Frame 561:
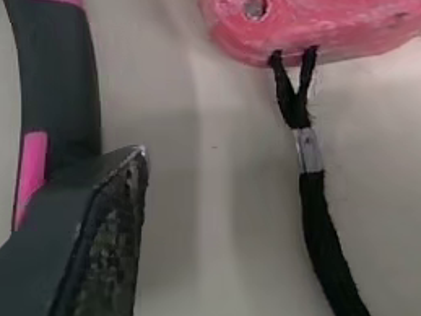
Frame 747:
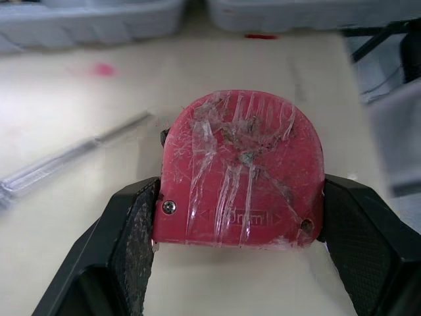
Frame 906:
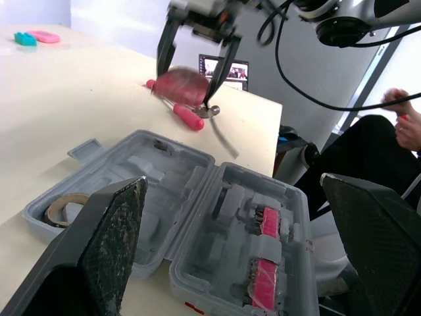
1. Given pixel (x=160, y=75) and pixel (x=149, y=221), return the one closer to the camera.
Pixel (x=149, y=221)
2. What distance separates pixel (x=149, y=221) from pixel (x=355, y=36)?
32.6 centimeters
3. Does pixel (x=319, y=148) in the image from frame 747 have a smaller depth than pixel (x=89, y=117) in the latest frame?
Yes
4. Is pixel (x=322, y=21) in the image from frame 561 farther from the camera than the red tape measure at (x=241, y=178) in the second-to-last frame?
Yes
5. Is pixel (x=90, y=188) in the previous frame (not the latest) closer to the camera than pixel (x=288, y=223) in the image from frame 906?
Yes
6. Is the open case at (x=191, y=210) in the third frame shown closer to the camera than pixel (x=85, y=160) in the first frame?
No
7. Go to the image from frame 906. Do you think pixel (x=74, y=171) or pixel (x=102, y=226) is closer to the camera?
Pixel (x=102, y=226)
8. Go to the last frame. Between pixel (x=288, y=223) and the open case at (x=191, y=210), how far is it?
11.0 centimeters
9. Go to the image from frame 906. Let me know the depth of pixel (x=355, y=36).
31.8 centimeters
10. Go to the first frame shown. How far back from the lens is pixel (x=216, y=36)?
12.0 centimeters
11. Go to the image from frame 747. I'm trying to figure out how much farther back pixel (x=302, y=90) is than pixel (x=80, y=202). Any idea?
2.1 centimeters
